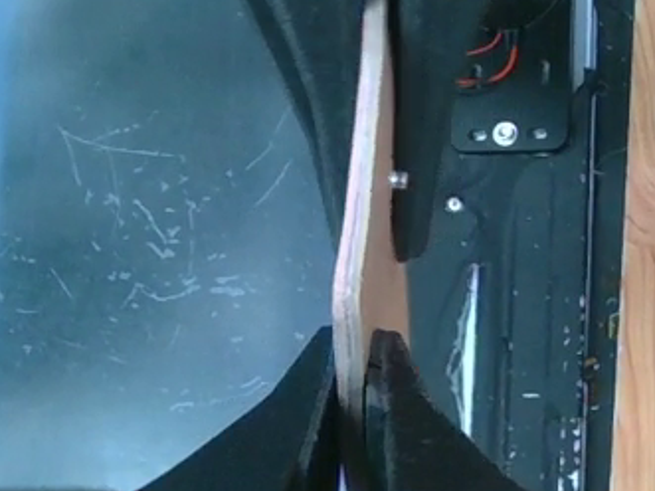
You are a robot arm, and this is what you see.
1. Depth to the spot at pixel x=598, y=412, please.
45.5 centimetres
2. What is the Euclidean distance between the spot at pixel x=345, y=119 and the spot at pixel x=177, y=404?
44.6 centimetres
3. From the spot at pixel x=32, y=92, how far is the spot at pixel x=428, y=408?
60.9 centimetres
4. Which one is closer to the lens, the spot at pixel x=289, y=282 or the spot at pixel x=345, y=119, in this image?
the spot at pixel x=345, y=119
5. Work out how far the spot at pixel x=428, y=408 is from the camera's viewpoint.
10.4 centimetres
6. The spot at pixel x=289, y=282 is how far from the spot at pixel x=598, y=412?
20.2 centimetres
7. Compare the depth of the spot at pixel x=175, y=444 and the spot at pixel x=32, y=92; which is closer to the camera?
the spot at pixel x=175, y=444
